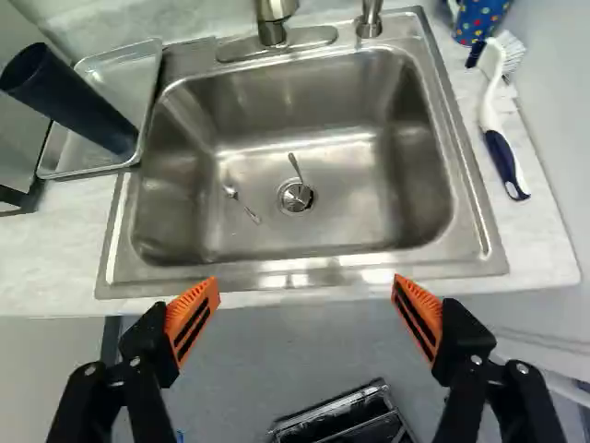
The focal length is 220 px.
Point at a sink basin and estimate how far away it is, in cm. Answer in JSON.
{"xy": [363, 111], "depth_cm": 53.2}
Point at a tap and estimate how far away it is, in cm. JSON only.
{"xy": [273, 13], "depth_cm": 35.9}
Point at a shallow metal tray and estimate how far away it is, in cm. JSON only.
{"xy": [122, 74], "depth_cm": 49.5}
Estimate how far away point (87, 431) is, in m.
0.080
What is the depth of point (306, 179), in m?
0.587
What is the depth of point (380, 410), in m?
0.926
